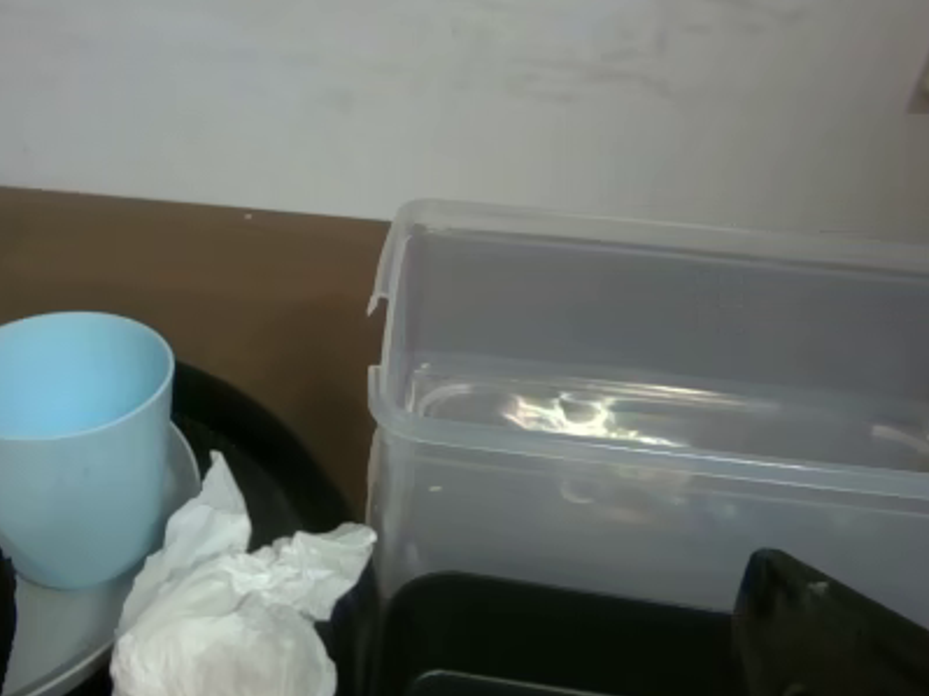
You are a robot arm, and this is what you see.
Which is nearer the right edge of the frame, the blue cup @ x=54, y=389 or the tissue @ x=220, y=666?
1. the blue cup 2. the tissue
2
If grasping right here misses the blue cup @ x=54, y=389, should the retry be further to the left or right in the camera view?
1. right 2. left
2
With respect to the tissue @ x=220, y=666, does a leftward slide of the gripper in the camera image move it toward it or away from it?
1. toward it 2. away from it
1
